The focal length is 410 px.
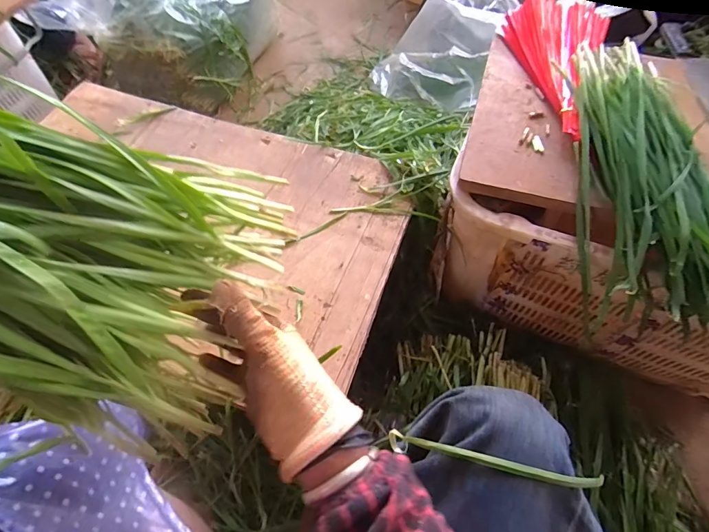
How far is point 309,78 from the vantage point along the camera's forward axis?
1263 millimetres

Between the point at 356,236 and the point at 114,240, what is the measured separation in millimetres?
417

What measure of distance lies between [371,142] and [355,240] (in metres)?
0.287

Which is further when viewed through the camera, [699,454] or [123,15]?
[123,15]

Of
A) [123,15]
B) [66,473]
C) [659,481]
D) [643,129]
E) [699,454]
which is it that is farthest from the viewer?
[123,15]

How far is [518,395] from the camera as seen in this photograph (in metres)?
0.371

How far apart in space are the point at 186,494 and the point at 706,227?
75.8 centimetres

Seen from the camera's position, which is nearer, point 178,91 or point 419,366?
point 419,366

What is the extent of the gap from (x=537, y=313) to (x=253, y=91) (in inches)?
39.96

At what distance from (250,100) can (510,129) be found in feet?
2.831

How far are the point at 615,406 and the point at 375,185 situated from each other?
20.34 inches

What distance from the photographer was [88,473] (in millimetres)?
379

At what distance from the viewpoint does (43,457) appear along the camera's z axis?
0.360 metres

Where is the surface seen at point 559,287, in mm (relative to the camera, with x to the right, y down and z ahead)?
(314, 32, 612)

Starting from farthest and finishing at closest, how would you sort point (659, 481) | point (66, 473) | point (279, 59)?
point (279, 59) > point (659, 481) > point (66, 473)

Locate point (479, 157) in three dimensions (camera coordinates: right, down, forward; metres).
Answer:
(0.179, -0.155, 0.572)

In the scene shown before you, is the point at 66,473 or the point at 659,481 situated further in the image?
the point at 659,481

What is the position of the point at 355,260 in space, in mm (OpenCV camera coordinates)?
(3, -9, 619)

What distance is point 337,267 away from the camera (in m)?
0.612

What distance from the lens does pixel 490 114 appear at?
24.25 inches

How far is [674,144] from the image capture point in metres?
0.485

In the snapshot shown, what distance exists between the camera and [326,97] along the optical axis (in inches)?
46.52

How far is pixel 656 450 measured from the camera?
619 mm
